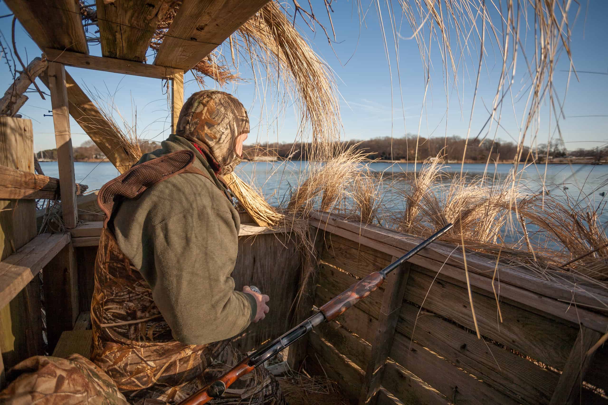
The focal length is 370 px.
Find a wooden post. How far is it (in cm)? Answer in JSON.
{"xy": [62, 142], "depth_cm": 168.7}
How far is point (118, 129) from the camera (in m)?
1.891
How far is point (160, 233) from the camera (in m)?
1.075
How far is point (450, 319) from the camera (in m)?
1.557
